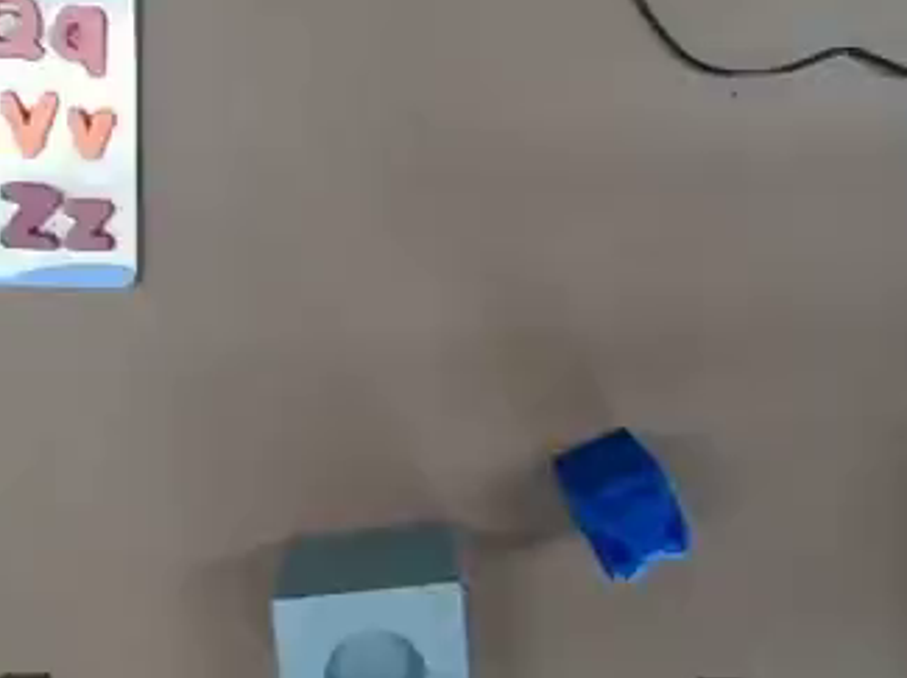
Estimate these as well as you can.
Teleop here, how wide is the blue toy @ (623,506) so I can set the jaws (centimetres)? 4.8 centimetres
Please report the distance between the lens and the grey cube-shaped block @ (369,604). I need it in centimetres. 51.0 centimetres
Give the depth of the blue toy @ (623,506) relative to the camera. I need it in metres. 0.519 metres
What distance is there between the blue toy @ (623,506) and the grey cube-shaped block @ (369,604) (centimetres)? 12.9 centimetres
